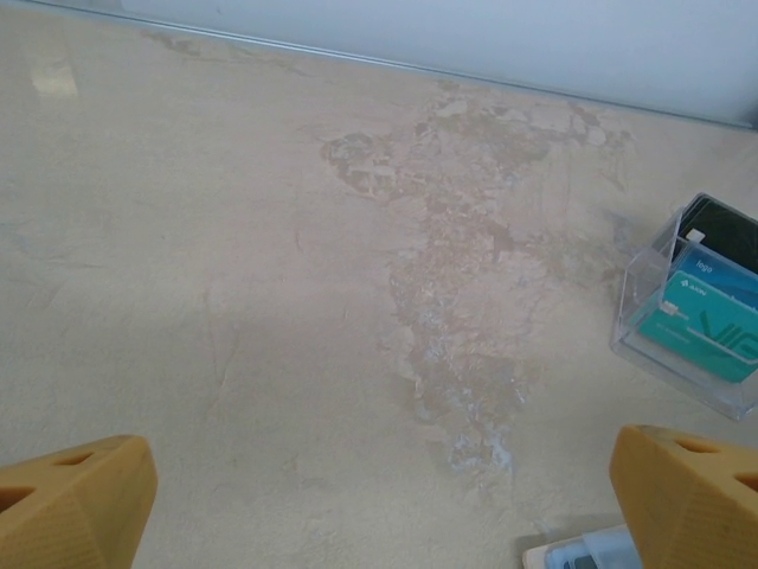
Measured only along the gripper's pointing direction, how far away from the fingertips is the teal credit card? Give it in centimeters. 22.2 cm
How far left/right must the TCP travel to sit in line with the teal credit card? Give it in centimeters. 23.7 cm to the right
